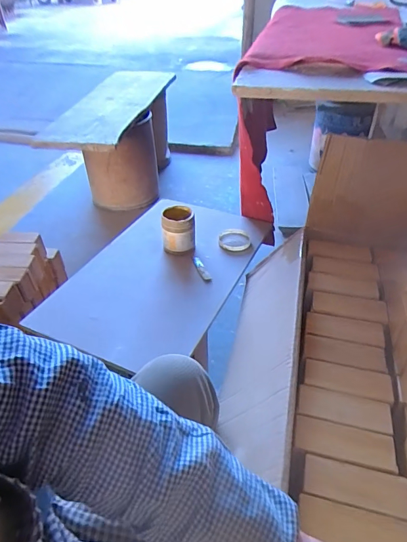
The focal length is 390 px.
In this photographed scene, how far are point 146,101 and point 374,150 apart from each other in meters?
1.458

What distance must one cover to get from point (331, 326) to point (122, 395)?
451 millimetres

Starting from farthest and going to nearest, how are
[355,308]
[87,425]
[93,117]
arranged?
1. [93,117]
2. [355,308]
3. [87,425]

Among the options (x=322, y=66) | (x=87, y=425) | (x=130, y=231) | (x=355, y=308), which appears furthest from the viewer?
(x=130, y=231)

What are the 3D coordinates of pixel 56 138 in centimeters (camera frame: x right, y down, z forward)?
(-58.8, -53.3, 158.1)

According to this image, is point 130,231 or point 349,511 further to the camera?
point 130,231

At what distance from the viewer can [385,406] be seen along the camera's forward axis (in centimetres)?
55.5

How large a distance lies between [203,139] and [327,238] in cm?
178.8

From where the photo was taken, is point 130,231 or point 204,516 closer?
point 204,516

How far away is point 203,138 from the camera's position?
2483mm

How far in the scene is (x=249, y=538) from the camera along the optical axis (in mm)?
307

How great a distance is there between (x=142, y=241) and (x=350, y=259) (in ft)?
1.759

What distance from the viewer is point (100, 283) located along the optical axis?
3.116 ft

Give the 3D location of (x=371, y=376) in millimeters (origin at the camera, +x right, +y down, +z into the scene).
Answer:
(253, 158, 593)

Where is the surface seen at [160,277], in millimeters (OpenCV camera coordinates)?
(-105, 17, 965)

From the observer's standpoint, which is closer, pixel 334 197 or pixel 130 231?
pixel 334 197

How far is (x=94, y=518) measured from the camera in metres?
0.471

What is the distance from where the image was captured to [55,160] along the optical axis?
7.870 feet

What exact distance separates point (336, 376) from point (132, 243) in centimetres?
64.5

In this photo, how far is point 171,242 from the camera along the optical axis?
980mm

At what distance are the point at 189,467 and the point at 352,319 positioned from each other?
0.459 metres

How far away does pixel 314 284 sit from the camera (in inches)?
29.00

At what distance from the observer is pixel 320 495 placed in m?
0.466
